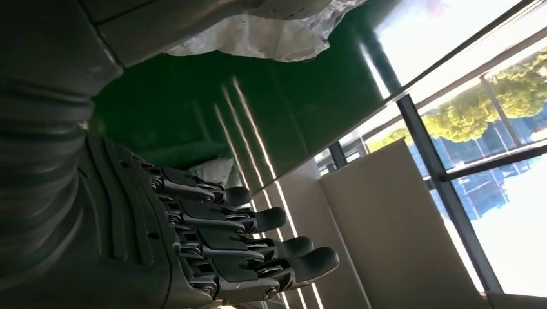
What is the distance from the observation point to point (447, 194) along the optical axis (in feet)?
7.954

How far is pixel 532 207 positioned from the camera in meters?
2.074

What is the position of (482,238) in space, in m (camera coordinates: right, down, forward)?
(1.797, 0.698, 2.369)

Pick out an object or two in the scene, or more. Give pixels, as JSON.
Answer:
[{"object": "parcel", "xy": [258, 33]}]

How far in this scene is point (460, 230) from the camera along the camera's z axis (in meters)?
2.403

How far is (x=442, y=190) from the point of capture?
244.4 cm

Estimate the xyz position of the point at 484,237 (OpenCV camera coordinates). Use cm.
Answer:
(180.4, 68.3, 235.7)

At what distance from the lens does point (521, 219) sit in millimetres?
2136

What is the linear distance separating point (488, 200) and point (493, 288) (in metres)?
0.745

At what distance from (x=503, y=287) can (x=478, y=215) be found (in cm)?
61.5

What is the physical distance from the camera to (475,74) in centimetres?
223.9

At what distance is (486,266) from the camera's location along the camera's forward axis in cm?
234.5

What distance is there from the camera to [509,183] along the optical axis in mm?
2151
